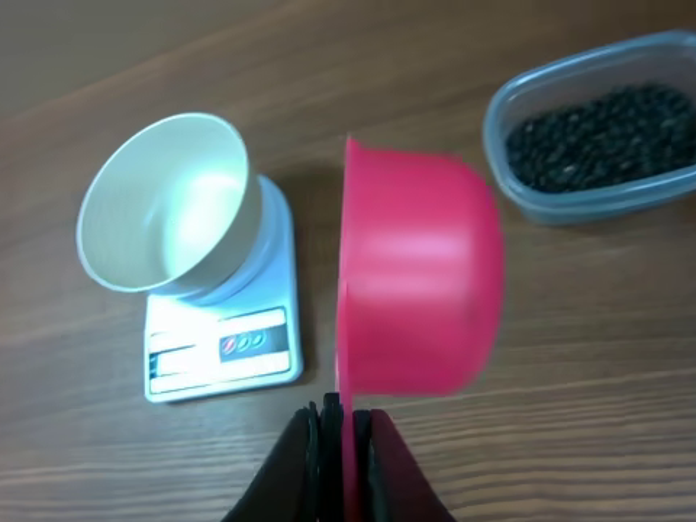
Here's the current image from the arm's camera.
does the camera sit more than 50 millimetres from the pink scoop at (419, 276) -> yes
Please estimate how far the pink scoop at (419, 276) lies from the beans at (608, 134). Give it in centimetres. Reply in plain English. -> The segment joining the pink scoop at (419, 276) and the beans at (608, 134) has a length of 30.9 centimetres.
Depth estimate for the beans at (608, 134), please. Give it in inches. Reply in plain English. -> The camera is separated from the beans at (608, 134) by 14.0 inches.
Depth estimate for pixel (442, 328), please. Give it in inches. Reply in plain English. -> Measured from the camera, pixel (442, 328) is 5.0 inches away.
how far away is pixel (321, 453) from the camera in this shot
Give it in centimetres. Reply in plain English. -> Pixel (321, 453) has a depth from the camera of 8.3 centimetres.
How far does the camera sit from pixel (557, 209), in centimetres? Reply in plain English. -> Pixel (557, 209) lies at roughly 31.5 centimetres from the camera.
